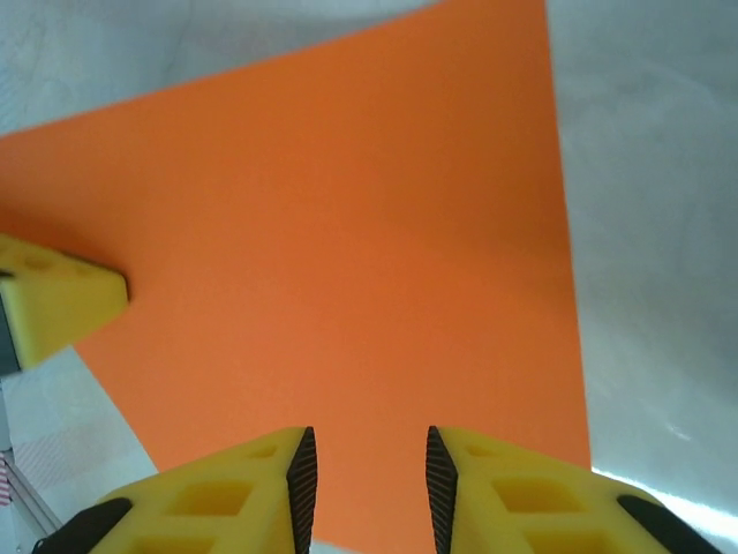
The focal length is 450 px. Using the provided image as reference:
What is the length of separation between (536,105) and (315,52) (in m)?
0.08

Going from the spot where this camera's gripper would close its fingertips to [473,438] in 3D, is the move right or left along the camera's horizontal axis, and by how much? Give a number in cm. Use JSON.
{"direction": "right", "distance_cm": 1.9}

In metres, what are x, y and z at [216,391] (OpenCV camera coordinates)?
(-0.059, 0.046, 0.182)

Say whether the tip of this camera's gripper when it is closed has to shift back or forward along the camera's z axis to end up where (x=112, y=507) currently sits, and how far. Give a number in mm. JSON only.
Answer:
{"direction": "back", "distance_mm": 32}

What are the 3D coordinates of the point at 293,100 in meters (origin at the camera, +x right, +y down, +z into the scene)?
(-0.025, -0.064, 0.162)

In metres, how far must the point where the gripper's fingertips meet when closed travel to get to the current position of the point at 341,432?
0.09

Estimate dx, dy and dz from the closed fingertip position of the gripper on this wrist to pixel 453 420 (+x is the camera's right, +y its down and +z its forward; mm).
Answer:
(27, 10, 52)

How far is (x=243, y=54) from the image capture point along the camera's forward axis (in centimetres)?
18.4

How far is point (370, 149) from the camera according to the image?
149 mm

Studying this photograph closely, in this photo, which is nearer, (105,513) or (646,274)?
(105,513)

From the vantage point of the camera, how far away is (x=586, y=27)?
10.5 centimetres

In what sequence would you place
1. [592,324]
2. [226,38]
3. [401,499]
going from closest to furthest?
1. [592,324]
2. [401,499]
3. [226,38]

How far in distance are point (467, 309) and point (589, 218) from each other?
0.04m

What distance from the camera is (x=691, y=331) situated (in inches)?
3.98

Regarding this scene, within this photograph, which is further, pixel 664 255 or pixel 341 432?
pixel 341 432

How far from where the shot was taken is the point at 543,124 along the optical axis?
0.375 ft

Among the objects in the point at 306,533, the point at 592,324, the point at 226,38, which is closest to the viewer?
the point at 306,533

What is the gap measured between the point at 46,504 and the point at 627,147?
2.204 feet

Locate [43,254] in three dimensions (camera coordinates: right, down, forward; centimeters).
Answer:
(-11.2, -0.8, 15.7)

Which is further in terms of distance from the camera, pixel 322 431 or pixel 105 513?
pixel 322 431

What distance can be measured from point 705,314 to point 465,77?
84mm

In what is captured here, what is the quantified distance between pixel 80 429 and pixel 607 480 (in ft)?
1.49

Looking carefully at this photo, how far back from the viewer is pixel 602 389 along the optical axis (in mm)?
115

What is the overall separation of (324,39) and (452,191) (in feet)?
0.24

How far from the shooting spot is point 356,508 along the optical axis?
0.18 meters

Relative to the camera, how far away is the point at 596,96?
0.11 metres

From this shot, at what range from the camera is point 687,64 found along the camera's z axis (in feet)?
0.31
